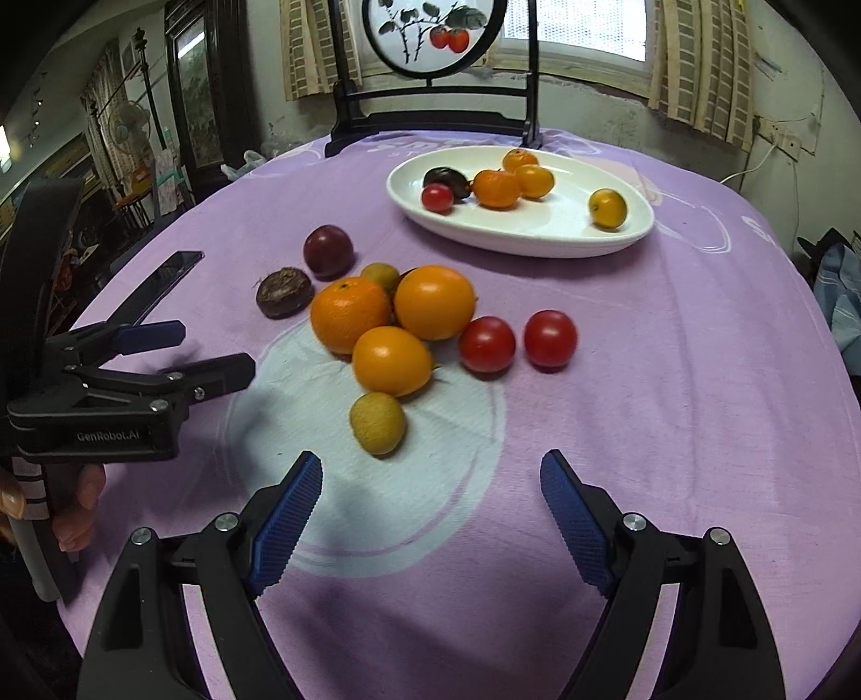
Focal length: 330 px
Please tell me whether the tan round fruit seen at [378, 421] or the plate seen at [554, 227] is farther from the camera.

Between the tan round fruit seen at [378, 421] and the plate seen at [554, 227], the object deeper in the scene is the plate.

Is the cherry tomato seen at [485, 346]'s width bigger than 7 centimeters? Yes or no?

No

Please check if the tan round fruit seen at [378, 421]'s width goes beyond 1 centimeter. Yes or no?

Yes

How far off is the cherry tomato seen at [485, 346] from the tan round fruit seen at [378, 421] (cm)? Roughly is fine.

Straight-line distance, the tan round fruit seen at [378, 421] to the cherry tomato seen at [485, 346]: 6 centimeters.

